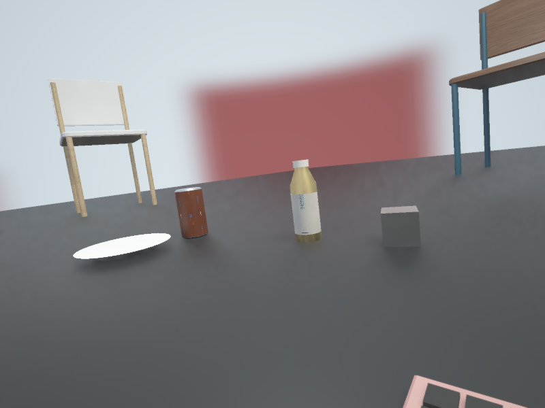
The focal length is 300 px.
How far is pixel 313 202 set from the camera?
57.4cm

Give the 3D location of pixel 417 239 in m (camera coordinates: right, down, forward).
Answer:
(0.227, 0.055, 0.476)

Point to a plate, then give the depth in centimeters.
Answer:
(122, 247), 72.3 centimeters

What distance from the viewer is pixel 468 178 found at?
4.219 ft

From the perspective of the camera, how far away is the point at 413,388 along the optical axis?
7.01 inches

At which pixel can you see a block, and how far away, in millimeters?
(400,226), 482 millimeters

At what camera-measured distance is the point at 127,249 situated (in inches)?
27.32

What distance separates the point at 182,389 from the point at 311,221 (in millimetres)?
395

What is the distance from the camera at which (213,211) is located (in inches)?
47.39

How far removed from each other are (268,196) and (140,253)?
0.93 metres

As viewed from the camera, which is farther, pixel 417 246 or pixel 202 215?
pixel 202 215

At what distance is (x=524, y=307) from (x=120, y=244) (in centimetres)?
75.5

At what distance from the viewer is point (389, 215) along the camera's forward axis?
485 mm

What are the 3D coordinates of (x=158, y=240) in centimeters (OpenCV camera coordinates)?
(-27.1, 8.7, 72.0)

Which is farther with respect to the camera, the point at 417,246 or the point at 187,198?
the point at 187,198

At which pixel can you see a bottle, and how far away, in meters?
(304,204), 0.571 meters

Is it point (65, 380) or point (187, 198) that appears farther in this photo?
point (187, 198)

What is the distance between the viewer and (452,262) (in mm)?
396

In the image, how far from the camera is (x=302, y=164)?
572 millimetres

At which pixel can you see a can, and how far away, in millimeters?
(191,212), 731 millimeters

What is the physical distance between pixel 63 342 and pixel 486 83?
1.90 metres
